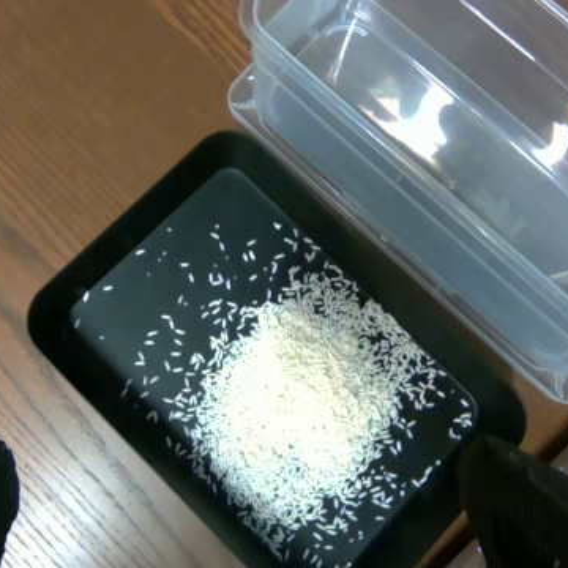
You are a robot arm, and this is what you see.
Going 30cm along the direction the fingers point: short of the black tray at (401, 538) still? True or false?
false
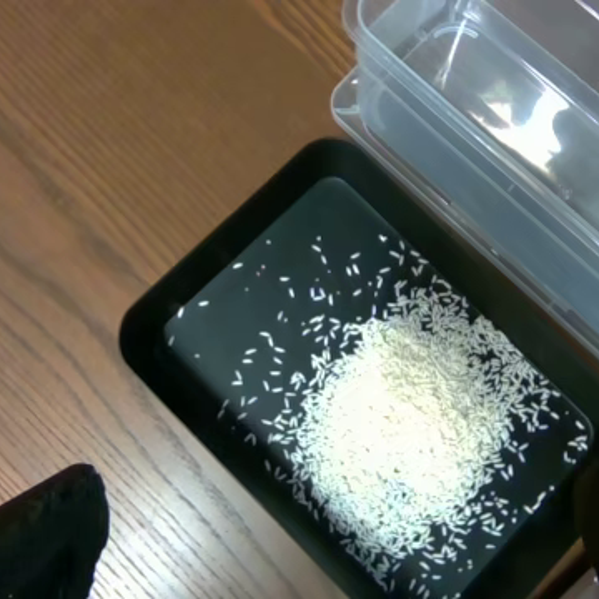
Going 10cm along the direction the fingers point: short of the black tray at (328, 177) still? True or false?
true
